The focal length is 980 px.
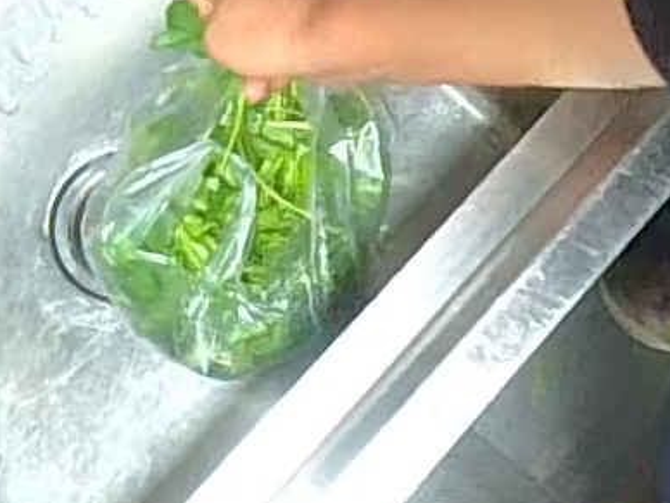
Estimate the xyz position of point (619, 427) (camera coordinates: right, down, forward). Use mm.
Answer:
(342, 212, 1174)

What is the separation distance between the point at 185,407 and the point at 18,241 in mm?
174

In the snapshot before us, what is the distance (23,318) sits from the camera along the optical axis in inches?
27.37

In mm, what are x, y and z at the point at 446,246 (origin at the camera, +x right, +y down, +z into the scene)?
(51, -2, 450)

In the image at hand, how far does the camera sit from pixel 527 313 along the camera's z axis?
1.434 feet

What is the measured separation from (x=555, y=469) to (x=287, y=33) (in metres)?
0.85

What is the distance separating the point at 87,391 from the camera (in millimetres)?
683

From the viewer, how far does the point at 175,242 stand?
627 mm

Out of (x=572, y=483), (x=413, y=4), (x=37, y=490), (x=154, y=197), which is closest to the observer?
(x=413, y=4)

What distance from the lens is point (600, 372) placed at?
117.7 centimetres

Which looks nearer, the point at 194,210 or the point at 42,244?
the point at 194,210

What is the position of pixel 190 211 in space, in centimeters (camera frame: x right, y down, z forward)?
(-9.2, -2.5, 62.7)

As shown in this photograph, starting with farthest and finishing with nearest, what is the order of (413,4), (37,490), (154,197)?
(37,490) > (154,197) > (413,4)

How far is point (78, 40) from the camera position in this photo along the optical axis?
737 millimetres

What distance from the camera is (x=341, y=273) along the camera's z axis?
0.61 m

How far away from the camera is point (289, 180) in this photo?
64.2 centimetres

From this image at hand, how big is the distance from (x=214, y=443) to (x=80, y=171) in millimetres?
223

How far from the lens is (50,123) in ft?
2.38

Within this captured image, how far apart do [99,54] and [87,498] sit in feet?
1.07

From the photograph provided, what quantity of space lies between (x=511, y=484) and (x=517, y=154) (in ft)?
2.62

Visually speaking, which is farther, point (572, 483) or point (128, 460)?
point (572, 483)

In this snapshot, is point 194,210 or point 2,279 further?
point 2,279

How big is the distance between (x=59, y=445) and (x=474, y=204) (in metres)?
0.37
